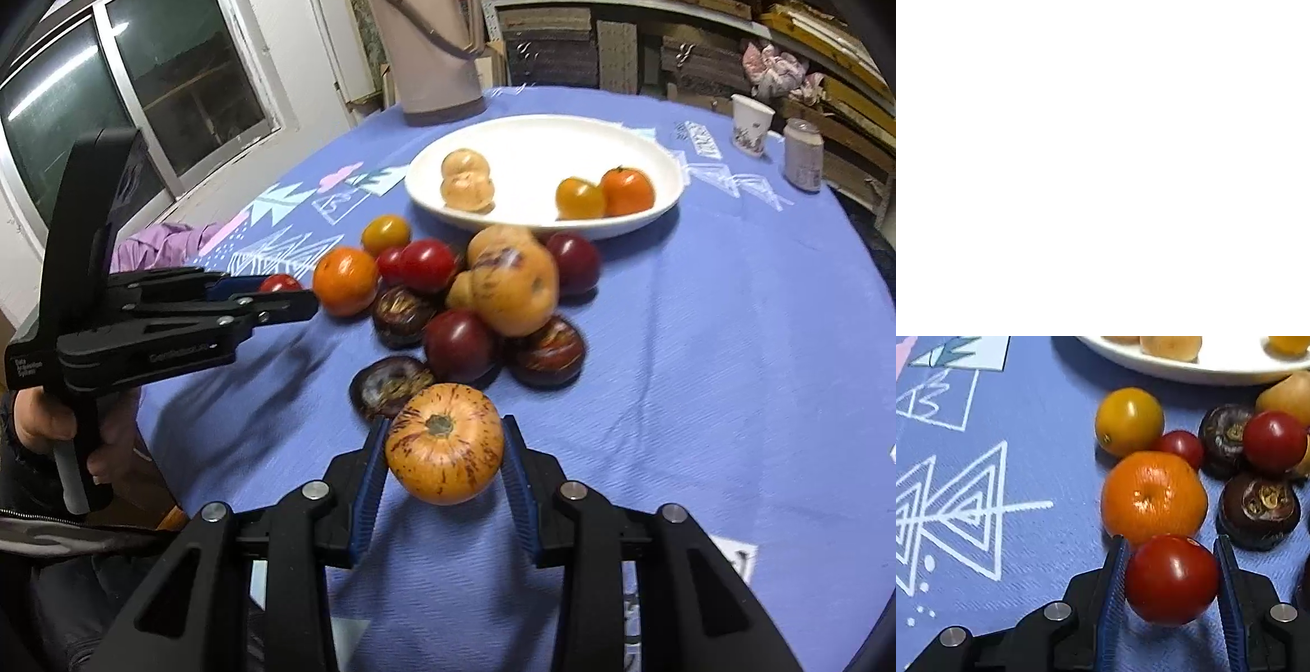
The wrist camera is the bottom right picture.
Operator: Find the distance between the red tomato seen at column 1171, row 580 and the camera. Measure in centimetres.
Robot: 10.3 cm.
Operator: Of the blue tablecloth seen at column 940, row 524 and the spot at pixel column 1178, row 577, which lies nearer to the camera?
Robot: The spot at pixel column 1178, row 577.
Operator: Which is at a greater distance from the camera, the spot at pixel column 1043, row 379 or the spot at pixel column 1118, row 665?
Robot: The spot at pixel column 1043, row 379.
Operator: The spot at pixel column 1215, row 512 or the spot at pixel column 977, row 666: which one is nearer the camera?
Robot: The spot at pixel column 977, row 666.
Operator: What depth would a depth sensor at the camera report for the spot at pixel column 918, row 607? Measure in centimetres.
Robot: 16.7 cm.
